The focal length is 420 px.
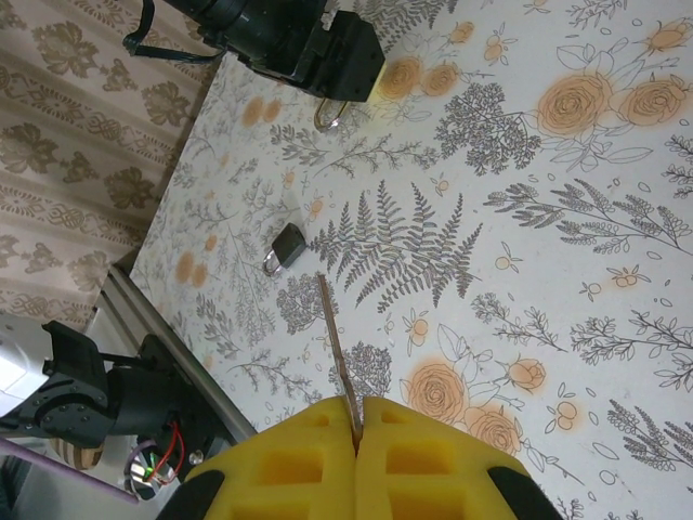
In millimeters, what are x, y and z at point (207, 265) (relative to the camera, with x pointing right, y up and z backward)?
(-160, -7, -475)

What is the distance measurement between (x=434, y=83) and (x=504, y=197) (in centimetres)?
11.9

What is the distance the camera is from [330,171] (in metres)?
0.379

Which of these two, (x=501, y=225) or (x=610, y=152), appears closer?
(x=610, y=152)

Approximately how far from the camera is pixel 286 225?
15.12 inches

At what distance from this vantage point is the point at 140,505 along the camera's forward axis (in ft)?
1.437

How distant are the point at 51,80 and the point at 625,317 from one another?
0.677m

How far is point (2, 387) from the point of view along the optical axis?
304mm

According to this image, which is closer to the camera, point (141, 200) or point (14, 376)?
point (14, 376)

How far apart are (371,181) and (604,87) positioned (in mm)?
168

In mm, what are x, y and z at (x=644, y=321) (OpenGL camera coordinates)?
(142, -30, -201)

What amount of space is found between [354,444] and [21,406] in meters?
0.358

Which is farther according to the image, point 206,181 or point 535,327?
point 206,181

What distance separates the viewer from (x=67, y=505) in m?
0.541

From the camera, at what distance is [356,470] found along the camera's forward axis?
64mm

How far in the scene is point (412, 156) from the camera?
1.058 ft

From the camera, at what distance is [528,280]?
242 mm
